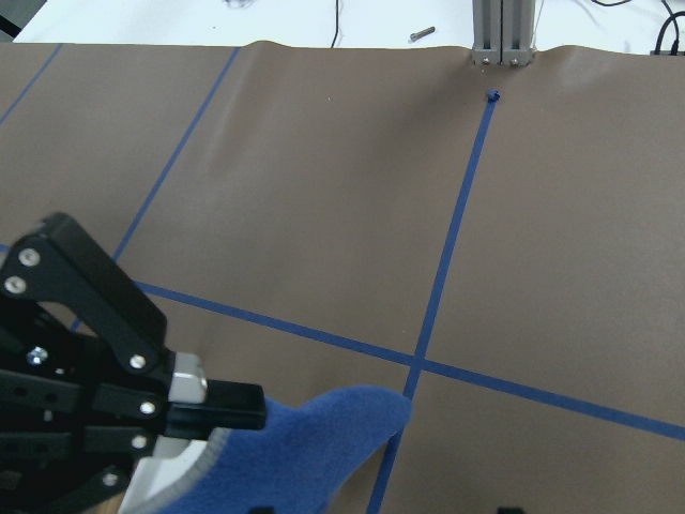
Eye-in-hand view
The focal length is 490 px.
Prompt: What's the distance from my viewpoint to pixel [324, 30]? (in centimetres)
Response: 90.3

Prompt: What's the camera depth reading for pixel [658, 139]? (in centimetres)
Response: 49.7

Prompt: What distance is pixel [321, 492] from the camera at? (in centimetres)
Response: 26.3

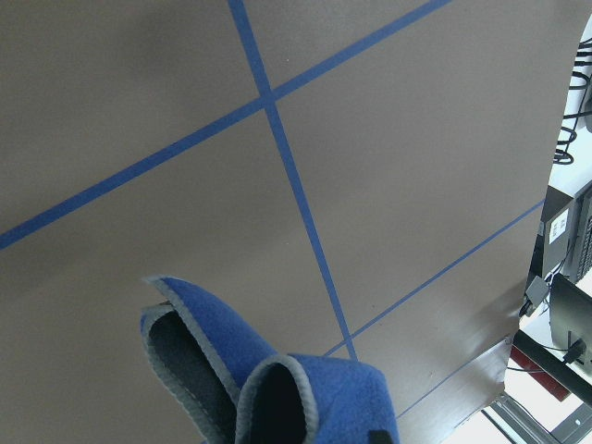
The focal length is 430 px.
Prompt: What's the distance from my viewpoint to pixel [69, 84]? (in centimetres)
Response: 26.4

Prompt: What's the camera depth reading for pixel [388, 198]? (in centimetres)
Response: 49.2

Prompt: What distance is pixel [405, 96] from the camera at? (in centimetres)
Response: 41.9

